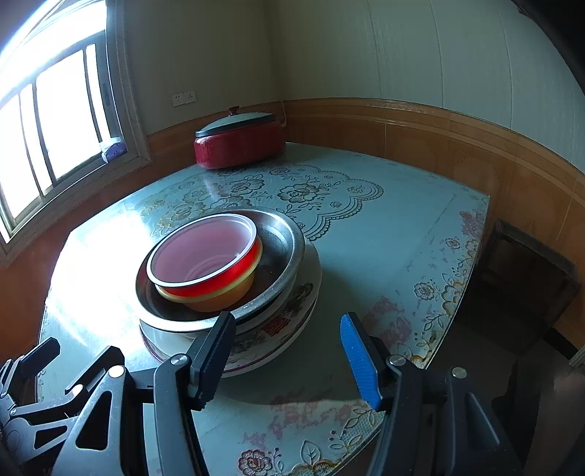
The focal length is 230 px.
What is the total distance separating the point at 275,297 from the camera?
0.172 m

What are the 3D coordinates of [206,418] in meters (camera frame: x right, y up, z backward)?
(-0.070, -0.140, -0.147)

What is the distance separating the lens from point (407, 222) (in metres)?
0.330

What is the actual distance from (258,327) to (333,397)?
8.5cm

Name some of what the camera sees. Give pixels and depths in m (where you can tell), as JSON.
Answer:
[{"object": "dark chair", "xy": [527, 288]}, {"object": "yellow bowl", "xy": [220, 298], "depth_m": 0.193}, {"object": "steel basin", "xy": [280, 241], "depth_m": 0.240}, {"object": "table", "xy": [413, 227], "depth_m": 0.317}, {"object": "red lidded pot", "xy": [239, 141], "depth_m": 0.618}, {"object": "red plastic bowl", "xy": [204, 253], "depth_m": 0.256}]

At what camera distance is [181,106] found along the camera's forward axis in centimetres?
112.0

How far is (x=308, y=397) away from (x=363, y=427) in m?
0.053

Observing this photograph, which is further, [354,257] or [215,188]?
[215,188]

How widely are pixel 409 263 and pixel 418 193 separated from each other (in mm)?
240

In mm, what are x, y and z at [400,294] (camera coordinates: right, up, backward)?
(125, -43, -226)

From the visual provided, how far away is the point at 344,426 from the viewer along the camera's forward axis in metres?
0.132

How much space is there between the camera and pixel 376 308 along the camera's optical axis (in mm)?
218

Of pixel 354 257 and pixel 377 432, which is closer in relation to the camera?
pixel 377 432

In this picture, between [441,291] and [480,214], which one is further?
[480,214]

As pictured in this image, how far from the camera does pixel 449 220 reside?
0.324m

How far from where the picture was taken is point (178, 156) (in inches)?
50.11

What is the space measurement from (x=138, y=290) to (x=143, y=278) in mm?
23

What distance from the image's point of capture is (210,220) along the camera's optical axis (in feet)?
0.825
